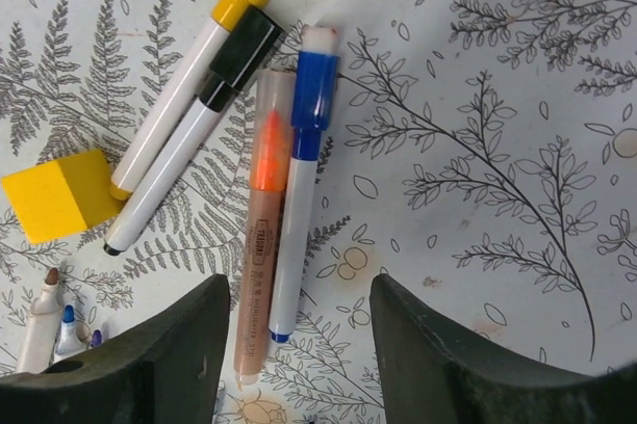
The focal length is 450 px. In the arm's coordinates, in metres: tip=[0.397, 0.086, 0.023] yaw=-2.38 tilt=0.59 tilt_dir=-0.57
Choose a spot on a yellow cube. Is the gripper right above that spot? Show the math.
Yellow cube: at (61, 201)
Spot straight below the gripper: (304, 267)
Offset right in the image: about -0.078 m
Offset up in the image: about 0.028 m
Image right, in the arm's axes = (cos(yaw), sin(yaw)) = (cos(-2.38), sin(-2.38)) = (-0.724, -0.690)
Image up, in the arm's axes = (-sin(yaw), cos(yaw)) = (0.690, -0.724)
Move = offset right * image right + offset up * image up = -0.078 * (-0.724, -0.690) + 0.028 * (0.690, -0.724) = (0.076, 0.034) m
Goal = tip + move = (0.397, 0.086) + (0.076, 0.034) = (0.473, 0.120) m
Distance to move = sqrt(0.076^2 + 0.034^2) = 0.083 m
Lined up (within 0.02 m)? 0.083 >= 0.02, so no
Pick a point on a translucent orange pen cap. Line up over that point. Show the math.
Translucent orange pen cap: at (273, 131)
Spot straight below the gripper: (304, 267)
Offset right in the image: about -0.009 m
Offset up in the image: about 0.049 m
Image right, in the arm's axes = (cos(yaw), sin(yaw)) = (cos(-2.38), sin(-2.38)) = (-0.724, -0.690)
Image up, in the arm's axes = (-sin(yaw), cos(yaw)) = (0.690, -0.724)
Move = offset right * image right + offset up * image up = -0.009 * (-0.724, -0.690) + 0.049 * (0.690, -0.724) = (0.040, -0.029) m
Goal = tip + move = (0.397, 0.086) + (0.040, -0.029) = (0.437, 0.057) m
Distance to move = sqrt(0.040^2 + (-0.029)^2) = 0.049 m
Lined up before moving (within 0.02 m)? 0.049 >= 0.02, so no
